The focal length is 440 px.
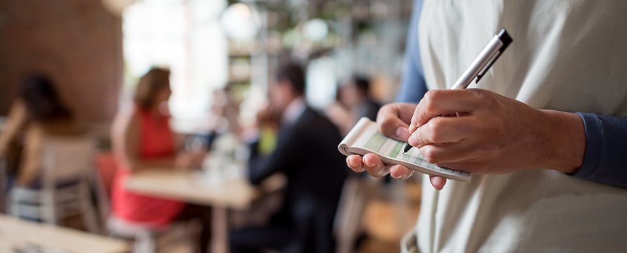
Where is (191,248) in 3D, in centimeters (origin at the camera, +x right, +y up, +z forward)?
(-90, -91, 330)

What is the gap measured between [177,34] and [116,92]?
1.33 metres

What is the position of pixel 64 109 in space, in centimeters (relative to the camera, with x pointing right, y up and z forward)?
(-215, 14, 383)

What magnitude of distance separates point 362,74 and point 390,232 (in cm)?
385

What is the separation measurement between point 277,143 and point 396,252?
1821 millimetres

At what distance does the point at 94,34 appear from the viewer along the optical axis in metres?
6.06

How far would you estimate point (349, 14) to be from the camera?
7535 millimetres

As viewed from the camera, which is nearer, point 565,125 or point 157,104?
point 565,125

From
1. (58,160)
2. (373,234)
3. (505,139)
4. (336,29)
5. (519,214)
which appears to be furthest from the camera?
(336,29)

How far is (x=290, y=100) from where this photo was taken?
2850 mm

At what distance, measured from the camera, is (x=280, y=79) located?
9.45ft

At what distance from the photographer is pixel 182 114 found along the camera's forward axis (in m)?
6.98

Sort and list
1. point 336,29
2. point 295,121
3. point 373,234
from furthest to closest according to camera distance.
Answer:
point 336,29
point 373,234
point 295,121

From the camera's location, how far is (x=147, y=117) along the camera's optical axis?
3.07 meters

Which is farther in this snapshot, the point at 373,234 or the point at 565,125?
the point at 373,234

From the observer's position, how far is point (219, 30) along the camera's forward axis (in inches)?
289

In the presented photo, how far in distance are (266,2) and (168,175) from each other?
4.12 meters

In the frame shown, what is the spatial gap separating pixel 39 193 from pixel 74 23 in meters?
3.20

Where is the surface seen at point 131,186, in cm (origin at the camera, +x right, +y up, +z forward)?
(-111, -37, 272)

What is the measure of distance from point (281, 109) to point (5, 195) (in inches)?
107

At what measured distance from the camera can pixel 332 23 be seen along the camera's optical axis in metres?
7.11

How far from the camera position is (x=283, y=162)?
2566 mm

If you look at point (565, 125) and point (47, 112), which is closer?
point (565, 125)
